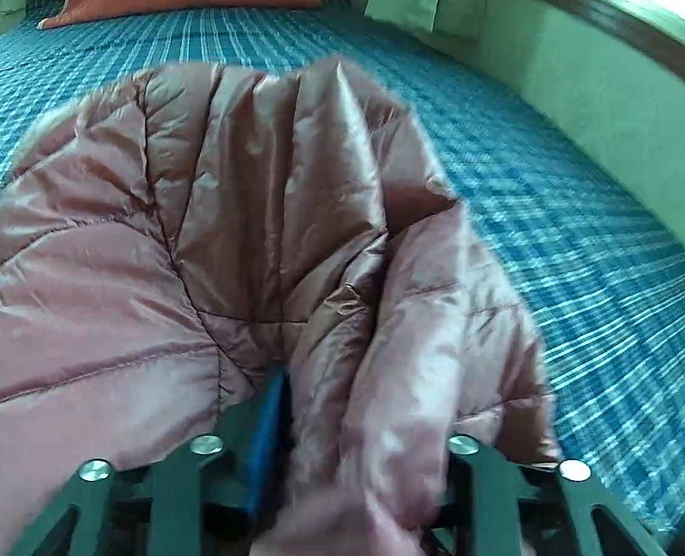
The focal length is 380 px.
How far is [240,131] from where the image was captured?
152 millimetres

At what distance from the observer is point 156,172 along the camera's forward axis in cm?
16.1

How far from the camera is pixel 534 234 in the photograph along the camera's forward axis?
0.373m

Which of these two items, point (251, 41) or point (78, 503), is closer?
point (78, 503)

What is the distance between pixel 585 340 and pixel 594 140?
60.7 cm

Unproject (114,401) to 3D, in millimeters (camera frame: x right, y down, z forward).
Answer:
(-84, 45, 116)

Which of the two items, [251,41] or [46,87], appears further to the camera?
[251,41]

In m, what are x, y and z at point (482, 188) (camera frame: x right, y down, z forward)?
(0.162, -0.104, 0.409)

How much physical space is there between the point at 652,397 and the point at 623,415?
6.3cm

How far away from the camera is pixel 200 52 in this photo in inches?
22.85

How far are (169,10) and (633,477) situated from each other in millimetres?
1518

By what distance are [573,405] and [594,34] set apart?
2.671 ft

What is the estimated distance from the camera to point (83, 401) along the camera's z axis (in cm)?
11.0

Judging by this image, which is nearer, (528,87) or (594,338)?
(594,338)

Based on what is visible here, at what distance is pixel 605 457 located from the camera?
8.08 inches

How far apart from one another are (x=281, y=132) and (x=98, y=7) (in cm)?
137.3

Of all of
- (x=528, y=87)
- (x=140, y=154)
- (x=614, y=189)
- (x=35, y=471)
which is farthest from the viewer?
(x=528, y=87)

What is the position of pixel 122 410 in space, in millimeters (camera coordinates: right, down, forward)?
(-80, 48, 115)

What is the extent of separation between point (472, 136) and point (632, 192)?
402 mm

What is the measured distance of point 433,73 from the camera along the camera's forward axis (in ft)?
2.413

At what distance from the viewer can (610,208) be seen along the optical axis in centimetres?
49.8

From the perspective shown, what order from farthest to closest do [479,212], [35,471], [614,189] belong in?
[614,189]
[479,212]
[35,471]

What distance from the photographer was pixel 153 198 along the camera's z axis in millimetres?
163
